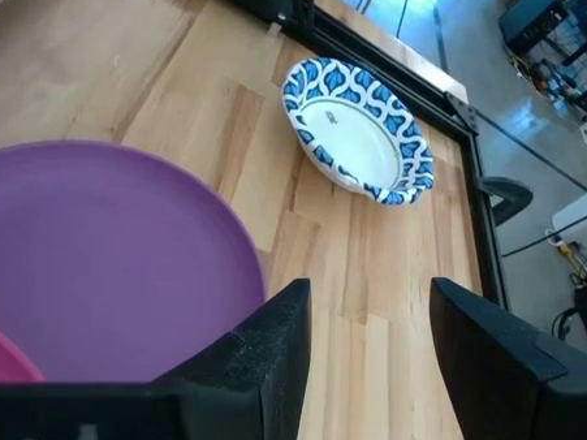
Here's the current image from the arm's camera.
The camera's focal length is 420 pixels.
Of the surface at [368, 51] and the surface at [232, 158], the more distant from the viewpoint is the surface at [368, 51].
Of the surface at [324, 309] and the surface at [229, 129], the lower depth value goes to the surface at [324, 309].
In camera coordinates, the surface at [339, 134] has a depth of 46.5 cm.
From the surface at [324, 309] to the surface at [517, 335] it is 27.6 cm.
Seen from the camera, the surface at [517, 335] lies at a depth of 6.9 cm.
